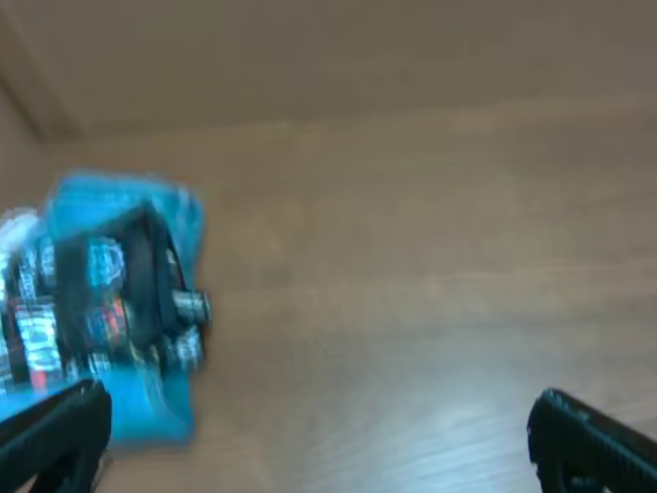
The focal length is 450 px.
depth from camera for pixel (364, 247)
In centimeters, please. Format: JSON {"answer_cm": 57.6}
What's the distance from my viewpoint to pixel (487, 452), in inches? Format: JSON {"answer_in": 15.7}
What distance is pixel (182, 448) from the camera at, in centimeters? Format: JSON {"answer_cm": 42.2}
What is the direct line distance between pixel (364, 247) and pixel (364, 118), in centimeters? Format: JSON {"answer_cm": 29.7}
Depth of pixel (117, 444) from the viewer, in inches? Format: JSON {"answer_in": 16.9}
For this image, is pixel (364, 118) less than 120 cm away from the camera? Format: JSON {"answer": true}
